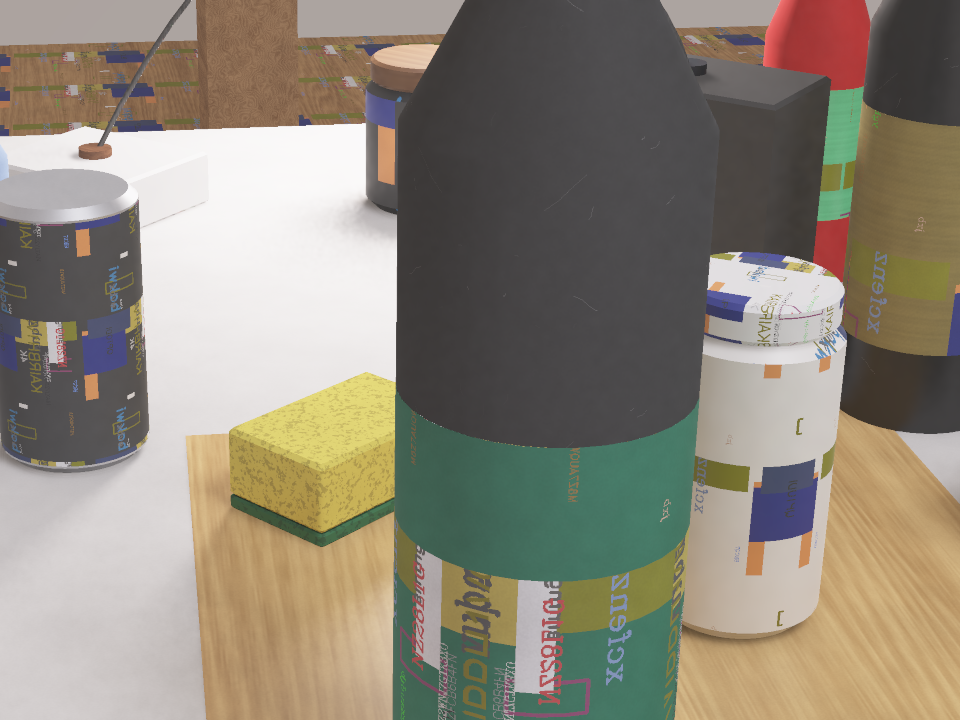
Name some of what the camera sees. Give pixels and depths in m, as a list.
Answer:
- can [71, 321]: 0.799 m
- jar [763, 444]: 0.676 m

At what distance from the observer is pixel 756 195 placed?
89.6 centimetres

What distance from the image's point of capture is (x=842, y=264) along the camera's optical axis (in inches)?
42.32

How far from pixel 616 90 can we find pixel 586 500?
11.2 centimetres

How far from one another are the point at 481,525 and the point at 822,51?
574 millimetres

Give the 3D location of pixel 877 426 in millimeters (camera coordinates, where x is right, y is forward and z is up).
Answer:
(190, 896, -32)

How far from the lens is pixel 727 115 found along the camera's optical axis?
35.05 inches

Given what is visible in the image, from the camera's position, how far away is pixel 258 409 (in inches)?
35.33

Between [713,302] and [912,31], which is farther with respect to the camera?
[912,31]

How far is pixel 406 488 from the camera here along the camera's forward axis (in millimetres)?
538

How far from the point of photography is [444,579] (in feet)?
1.745

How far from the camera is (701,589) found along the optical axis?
27.71 inches

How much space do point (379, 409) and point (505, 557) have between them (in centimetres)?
29.6

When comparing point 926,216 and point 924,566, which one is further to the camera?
point 926,216

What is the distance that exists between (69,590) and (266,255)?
15.50 inches

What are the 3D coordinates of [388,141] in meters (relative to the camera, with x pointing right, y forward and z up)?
(-0.056, 1.150, 0.134)

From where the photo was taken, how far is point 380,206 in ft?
3.851
